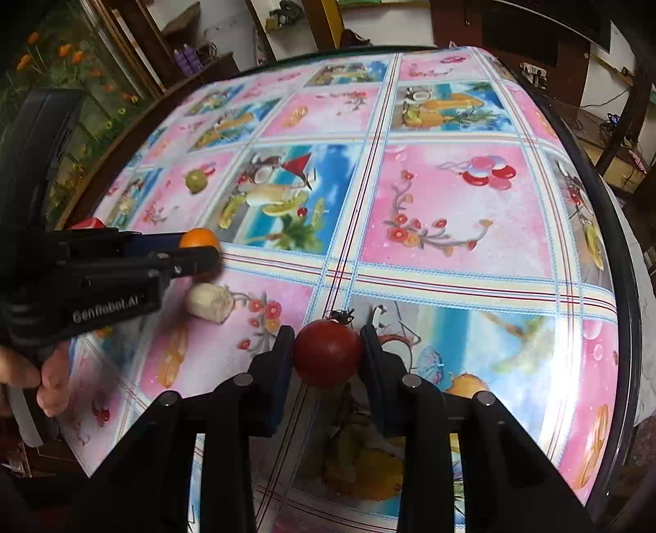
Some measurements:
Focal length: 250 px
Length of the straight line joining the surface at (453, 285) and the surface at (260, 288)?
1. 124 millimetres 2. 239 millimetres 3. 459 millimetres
1
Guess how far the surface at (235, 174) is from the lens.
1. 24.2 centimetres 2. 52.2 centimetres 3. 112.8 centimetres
1
